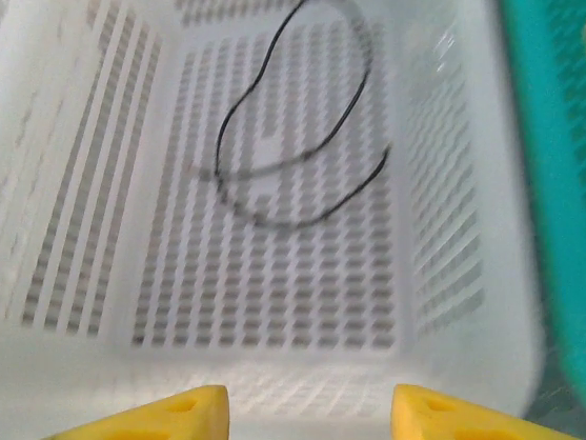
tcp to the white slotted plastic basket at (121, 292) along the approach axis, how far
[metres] 0.169
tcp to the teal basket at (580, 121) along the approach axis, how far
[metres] 0.193
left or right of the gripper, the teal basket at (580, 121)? right
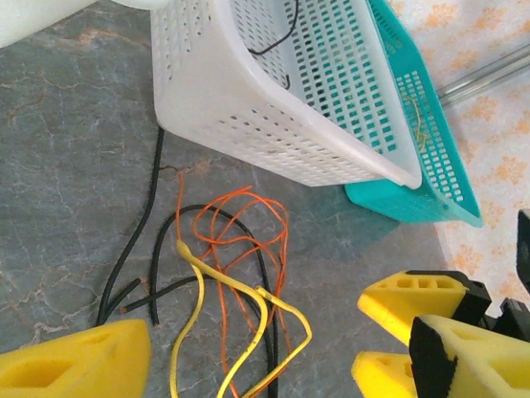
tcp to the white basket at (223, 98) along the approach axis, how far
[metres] 0.136
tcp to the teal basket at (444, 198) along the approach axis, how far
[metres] 0.294
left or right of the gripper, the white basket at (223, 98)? left
